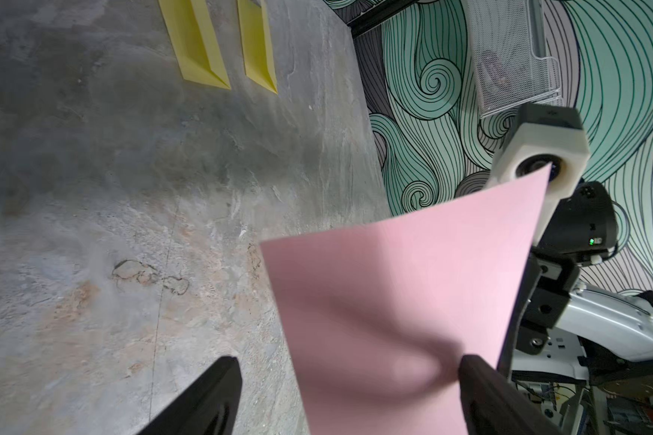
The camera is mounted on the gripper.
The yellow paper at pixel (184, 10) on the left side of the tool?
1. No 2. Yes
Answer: 2
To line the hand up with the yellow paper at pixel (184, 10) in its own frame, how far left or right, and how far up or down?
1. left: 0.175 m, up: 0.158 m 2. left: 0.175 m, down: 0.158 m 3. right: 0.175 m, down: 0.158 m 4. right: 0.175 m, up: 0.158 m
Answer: 1
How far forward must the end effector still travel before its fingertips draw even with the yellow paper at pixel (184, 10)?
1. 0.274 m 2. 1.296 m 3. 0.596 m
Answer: 1
